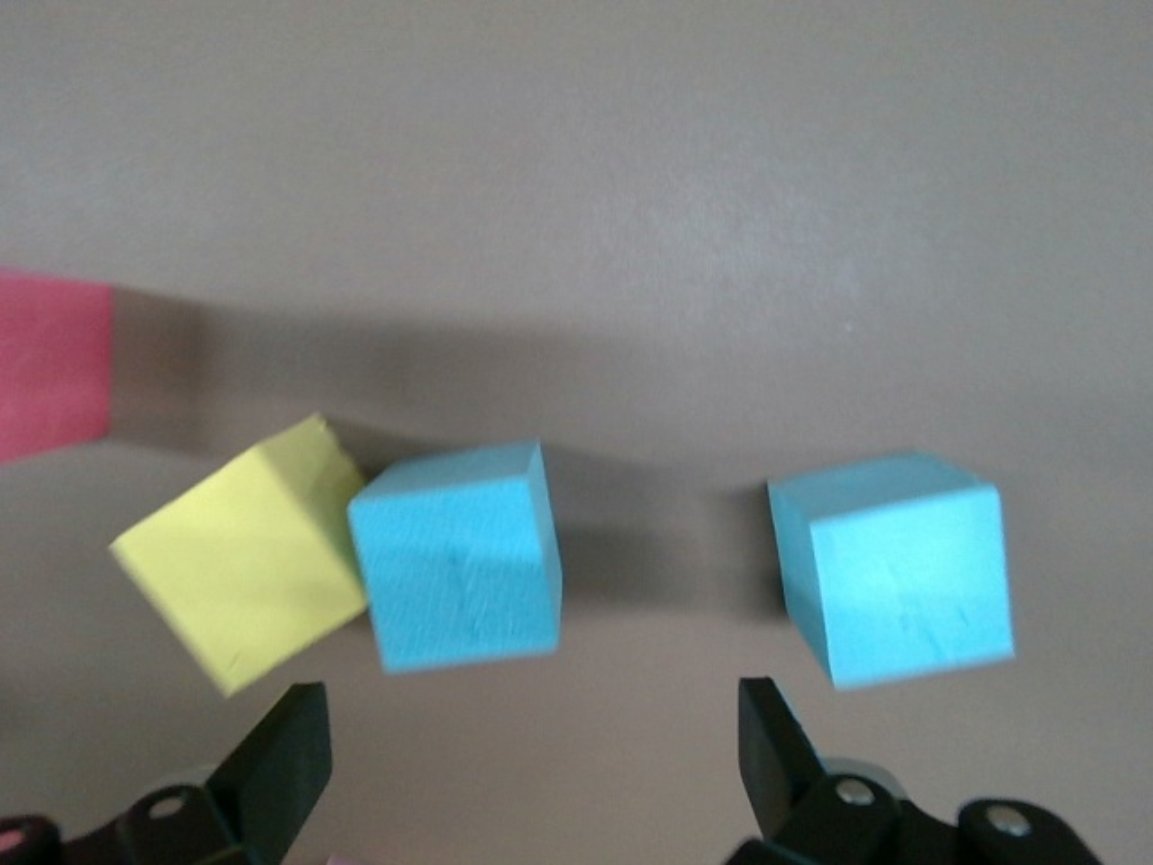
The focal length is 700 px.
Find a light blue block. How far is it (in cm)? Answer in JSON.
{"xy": [890, 545], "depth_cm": 21.7}
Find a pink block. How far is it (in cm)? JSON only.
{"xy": [54, 319], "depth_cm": 23.7}
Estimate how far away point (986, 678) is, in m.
0.29
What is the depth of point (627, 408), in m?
0.27
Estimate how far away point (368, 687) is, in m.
0.29
